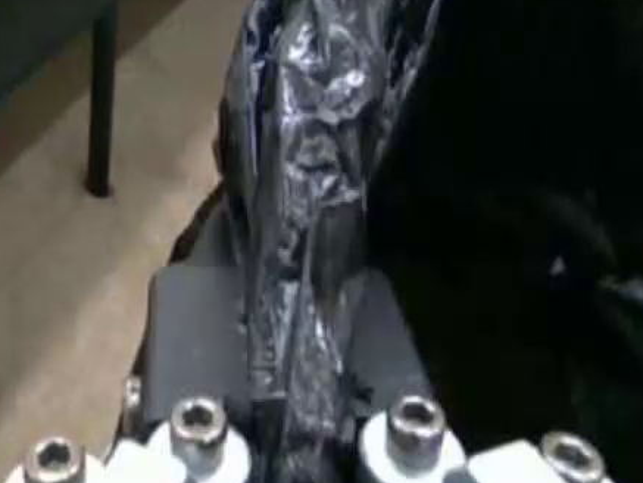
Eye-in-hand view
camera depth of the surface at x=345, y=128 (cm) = 11.2
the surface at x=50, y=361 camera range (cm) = 62.1
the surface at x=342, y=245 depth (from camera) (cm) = 10.8
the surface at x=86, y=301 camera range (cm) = 67.8
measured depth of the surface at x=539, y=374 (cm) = 22.5
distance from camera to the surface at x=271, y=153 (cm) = 11.3
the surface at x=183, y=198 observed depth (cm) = 81.3
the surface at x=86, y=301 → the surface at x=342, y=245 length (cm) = 61.7
